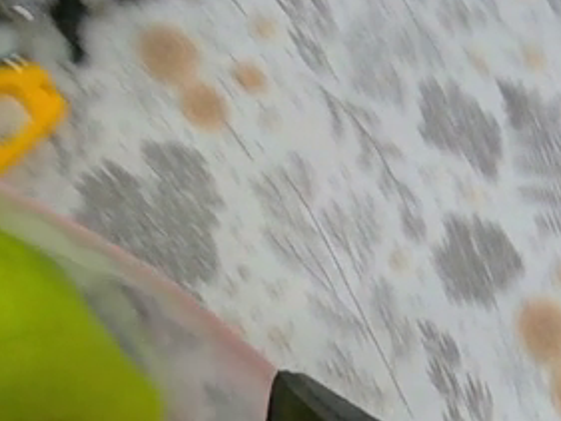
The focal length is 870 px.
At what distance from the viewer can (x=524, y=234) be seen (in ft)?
1.95

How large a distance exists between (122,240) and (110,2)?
15.6 centimetres

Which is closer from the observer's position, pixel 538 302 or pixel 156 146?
pixel 156 146

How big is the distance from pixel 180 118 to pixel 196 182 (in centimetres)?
4.2

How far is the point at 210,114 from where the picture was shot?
53.8 cm

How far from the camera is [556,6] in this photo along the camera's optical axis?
0.68m

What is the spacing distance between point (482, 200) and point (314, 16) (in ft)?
0.52

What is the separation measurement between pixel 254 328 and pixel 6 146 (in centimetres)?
17.4

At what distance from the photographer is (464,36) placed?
2.089 ft

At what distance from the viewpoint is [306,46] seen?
1.917 feet

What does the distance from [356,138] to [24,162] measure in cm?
21.1

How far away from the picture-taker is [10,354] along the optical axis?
20.5 cm

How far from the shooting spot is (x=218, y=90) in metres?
0.55

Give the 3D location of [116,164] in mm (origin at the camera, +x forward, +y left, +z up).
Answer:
(502, 96, 27)

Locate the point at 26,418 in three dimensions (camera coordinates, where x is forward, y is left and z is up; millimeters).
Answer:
(213, 65, -54)

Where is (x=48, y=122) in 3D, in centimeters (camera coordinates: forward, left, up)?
(47.9, 13.1, 5.0)

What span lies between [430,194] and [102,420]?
38.2cm

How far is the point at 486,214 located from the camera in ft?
1.94

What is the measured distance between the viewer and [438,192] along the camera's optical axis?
0.58m

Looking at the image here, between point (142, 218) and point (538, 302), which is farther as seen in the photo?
point (538, 302)
